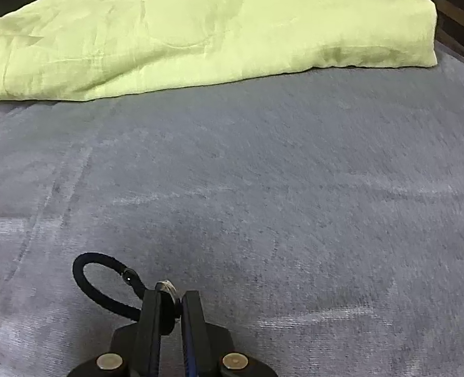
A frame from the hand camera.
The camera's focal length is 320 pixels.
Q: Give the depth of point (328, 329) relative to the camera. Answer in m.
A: I'd estimate 0.177 metres.
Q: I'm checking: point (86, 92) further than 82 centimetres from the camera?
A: no
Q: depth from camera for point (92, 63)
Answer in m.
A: The camera is 0.371 metres from point (92, 63).
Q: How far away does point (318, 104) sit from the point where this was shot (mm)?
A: It's 338 millimetres away.
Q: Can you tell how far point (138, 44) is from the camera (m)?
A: Estimated at 0.373 metres.
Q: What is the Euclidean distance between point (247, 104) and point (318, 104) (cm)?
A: 7.8 centimetres
